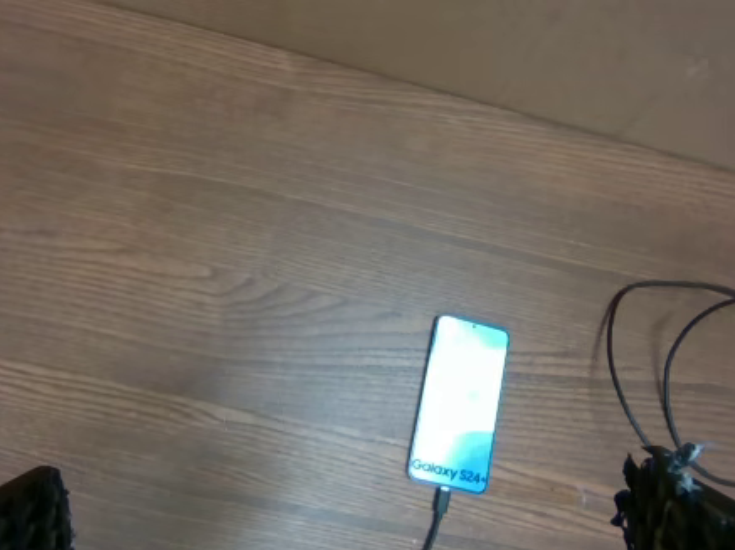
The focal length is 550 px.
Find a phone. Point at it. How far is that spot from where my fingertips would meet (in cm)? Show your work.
Where the fingertips would meet: pixel (327, 497), depth ≈ 9.5 cm
Phone: pixel (453, 446), depth ≈ 50.4 cm
Forward = object depth - fingertip depth = 50.4 - 9.5 = 40.9 cm
Right of the fingertips ≈ 11.2 cm
Down from the fingertips ≈ 9.8 cm
Total distance = sqrt(forward^2 + right^2 + down^2) = sqrt(40.9^2 + 11.2^2 + 9.8^2) = 43.5 cm
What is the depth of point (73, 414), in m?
0.470
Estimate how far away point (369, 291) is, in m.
0.535
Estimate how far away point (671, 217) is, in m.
0.606
